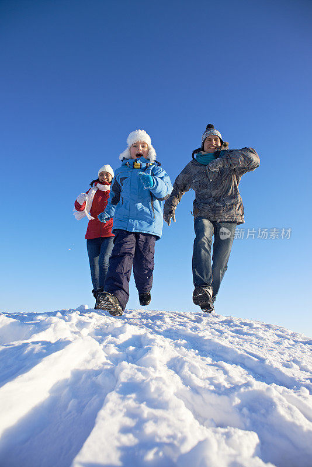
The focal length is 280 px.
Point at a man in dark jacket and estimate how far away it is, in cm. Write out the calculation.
Position in the image: (212, 208)
Edges: (204, 309), (212, 125)
Size in pixels = √((212 − 204)² + (309 − 125)²) = 184 px
Actual size ≈ 153.8 cm
Depth = focal length × actual size ÷ size in pixels = 280 × 153.8 ÷ 184 = 234.0 cm
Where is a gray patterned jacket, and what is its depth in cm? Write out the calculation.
Position in the image: (215, 186)
Edges: (163, 215), (258, 158)
Size in pixels = √((258 − 163)² + (215 − 158)²) = 111 px
Actual size ≈ 93.4 cm
Depth = focal length × actual size ÷ size in pixels = 280 × 93.4 ÷ 111 = 235.6 cm
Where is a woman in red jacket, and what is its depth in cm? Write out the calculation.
Position in the image: (97, 227)
Edges: (96, 297), (100, 167)
Size in pixels = √((100 − 96)² + (297 − 167)²) = 130 px
Actual size ≈ 132.5 cm
Depth = focal length × actual size ÷ size in pixels = 280 × 132.5 ÷ 130 = 285.4 cm
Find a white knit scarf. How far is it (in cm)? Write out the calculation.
Position in the image: (90, 202)
Edges: (77, 220), (102, 185)
Size in pixels = √((102 − 77)² + (220 − 185)²) = 43 px
Actual size ≈ 46.3 cm
Depth = focal length × actual size ÷ size in pixels = 280 × 46.3 ÷ 43 = 301.5 cm
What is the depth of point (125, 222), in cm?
217.2
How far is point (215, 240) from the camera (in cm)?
240.2
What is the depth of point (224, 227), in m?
2.358
